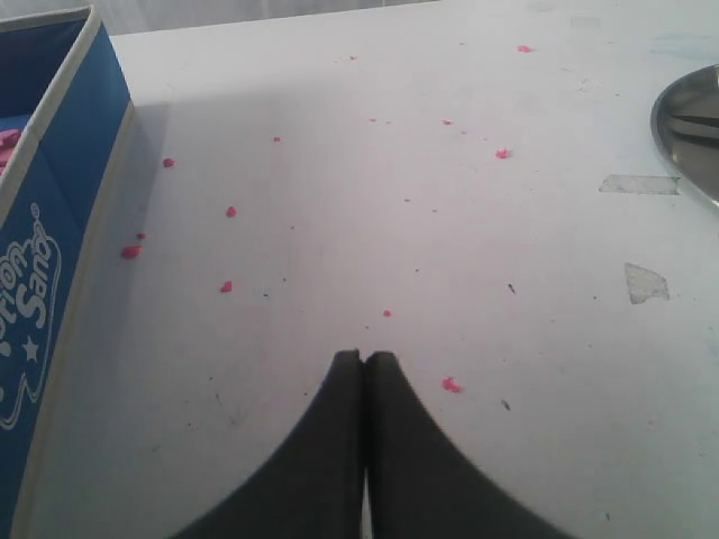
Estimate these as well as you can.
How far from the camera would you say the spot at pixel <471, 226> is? 0.351 metres
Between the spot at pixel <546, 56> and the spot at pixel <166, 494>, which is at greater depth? the spot at pixel <546, 56>
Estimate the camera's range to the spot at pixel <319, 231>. 0.357 metres
